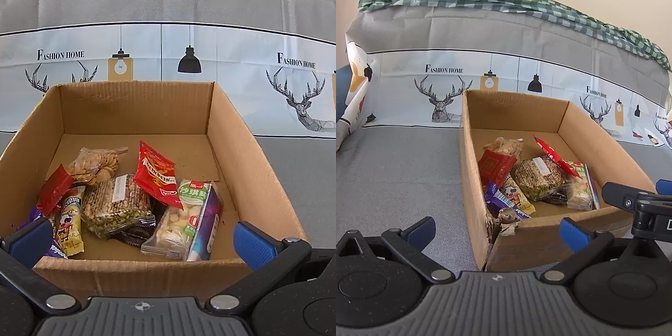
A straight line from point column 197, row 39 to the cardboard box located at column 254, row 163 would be 44 centimetres long.
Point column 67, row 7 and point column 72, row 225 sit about 56 centimetres from each other.
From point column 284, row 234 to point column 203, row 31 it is 56 centimetres.
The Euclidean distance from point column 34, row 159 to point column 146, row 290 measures 26 centimetres.
